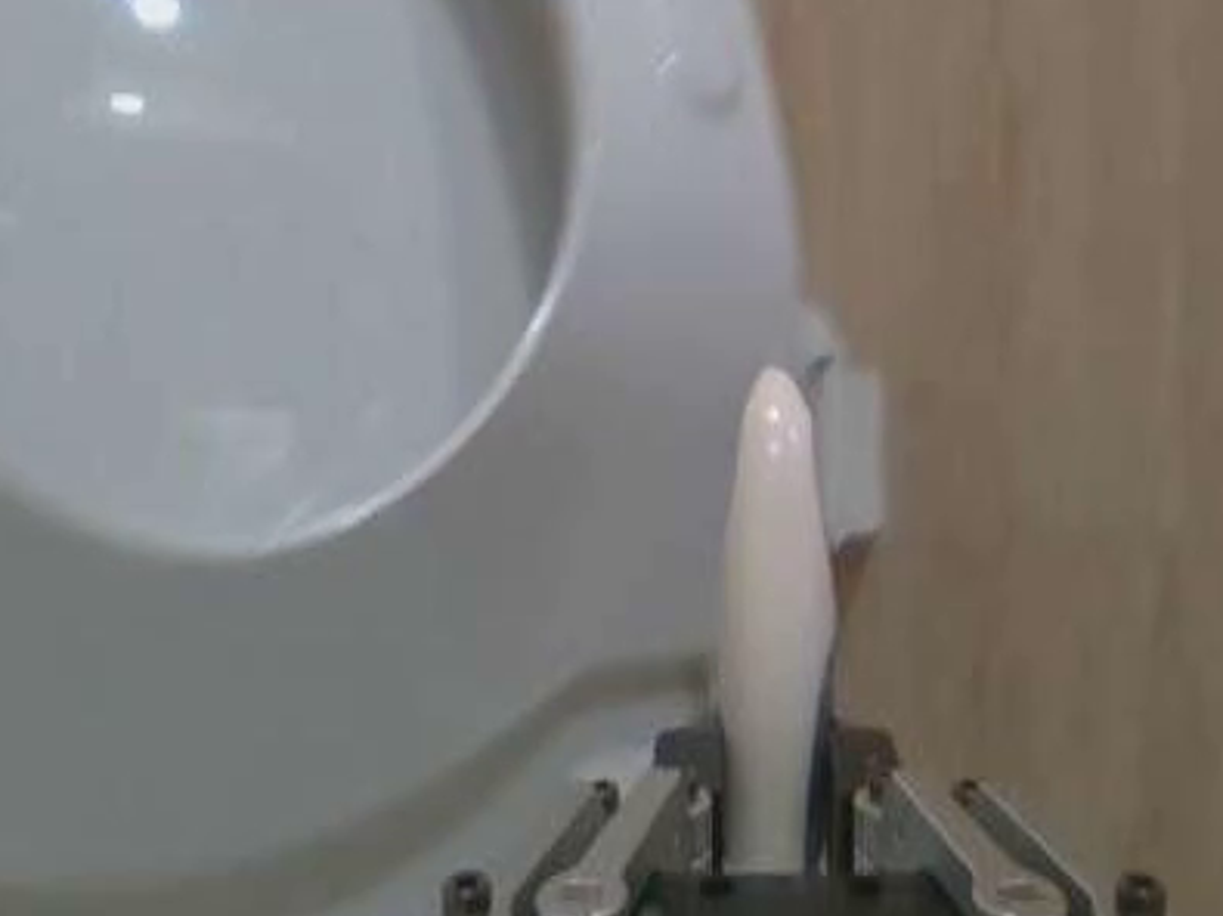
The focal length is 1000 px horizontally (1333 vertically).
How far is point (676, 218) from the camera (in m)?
0.325
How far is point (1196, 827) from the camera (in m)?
0.576
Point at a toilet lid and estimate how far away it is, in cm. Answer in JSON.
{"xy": [109, 598], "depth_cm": 22.8}
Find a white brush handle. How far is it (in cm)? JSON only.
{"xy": [775, 639], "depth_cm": 18.8}
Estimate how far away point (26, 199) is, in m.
0.289
